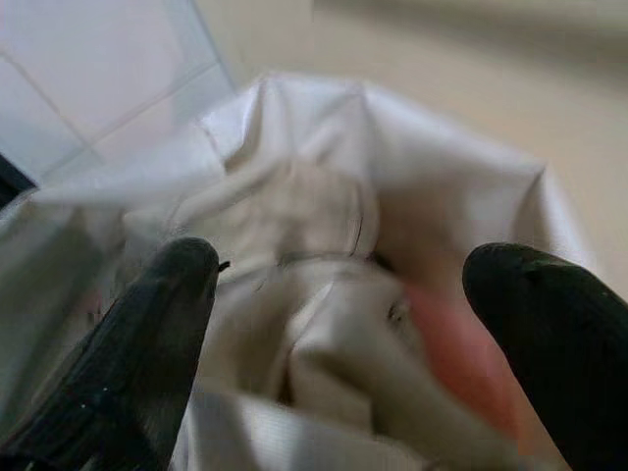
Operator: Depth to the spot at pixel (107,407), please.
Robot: 5.5 cm from the camera.
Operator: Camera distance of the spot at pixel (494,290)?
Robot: I'd say 9.0 cm.
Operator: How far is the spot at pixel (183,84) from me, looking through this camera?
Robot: Roughly 42.8 cm from the viewpoint.
